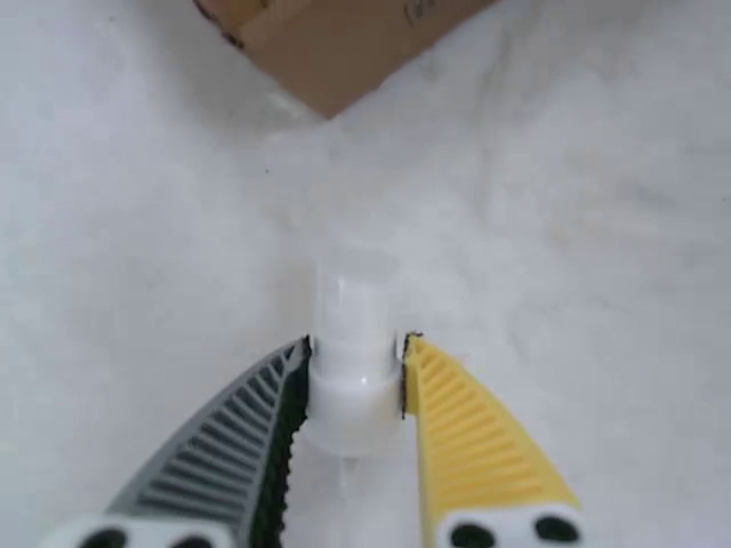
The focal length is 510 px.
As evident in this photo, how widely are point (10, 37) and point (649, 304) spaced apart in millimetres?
242

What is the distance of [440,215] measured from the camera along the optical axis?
0.496 feet

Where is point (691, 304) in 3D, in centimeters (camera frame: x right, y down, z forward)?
(8.4, 0.7, 13.3)

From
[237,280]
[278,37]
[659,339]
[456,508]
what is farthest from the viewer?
[237,280]

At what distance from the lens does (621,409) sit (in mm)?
137

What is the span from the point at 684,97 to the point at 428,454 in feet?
0.373

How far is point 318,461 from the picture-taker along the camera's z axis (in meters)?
0.160

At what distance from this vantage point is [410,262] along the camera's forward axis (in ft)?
0.503

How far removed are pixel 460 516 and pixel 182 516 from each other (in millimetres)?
41

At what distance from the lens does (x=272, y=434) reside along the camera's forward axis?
96 millimetres

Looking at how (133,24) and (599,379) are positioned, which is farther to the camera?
(133,24)

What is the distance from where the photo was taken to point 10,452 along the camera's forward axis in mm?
195

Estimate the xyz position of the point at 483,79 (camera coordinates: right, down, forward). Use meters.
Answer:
(0.034, -0.057, 0.148)

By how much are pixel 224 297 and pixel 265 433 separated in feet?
0.271

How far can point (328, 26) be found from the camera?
113mm

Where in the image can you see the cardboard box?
[343, 45]

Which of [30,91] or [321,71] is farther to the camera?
[30,91]

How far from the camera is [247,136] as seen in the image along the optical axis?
16.9 cm
